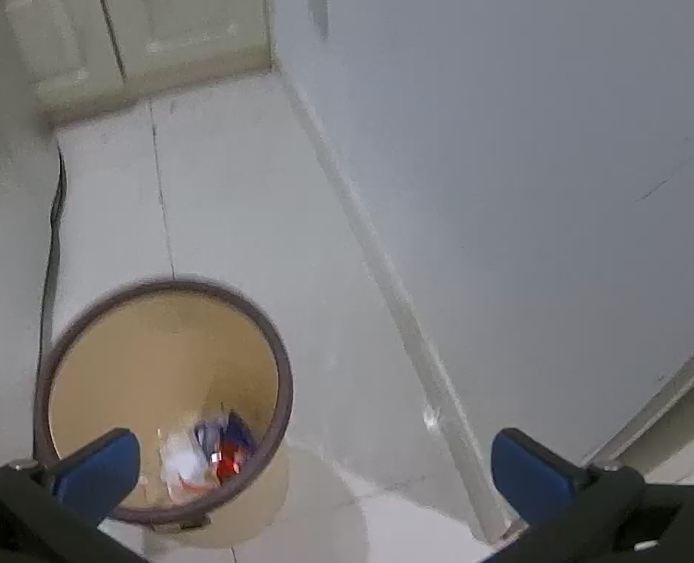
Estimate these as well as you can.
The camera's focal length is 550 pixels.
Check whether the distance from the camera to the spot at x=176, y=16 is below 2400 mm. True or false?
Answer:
true
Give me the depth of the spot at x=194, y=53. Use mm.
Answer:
1129 mm or so.
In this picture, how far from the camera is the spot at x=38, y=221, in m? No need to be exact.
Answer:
Roughly 0.82 m from the viewpoint.
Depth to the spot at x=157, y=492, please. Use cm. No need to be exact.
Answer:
64 cm, roughly.
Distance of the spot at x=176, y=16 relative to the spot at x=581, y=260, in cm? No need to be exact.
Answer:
Best guess: 103 cm.
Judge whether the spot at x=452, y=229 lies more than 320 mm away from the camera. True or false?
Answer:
true
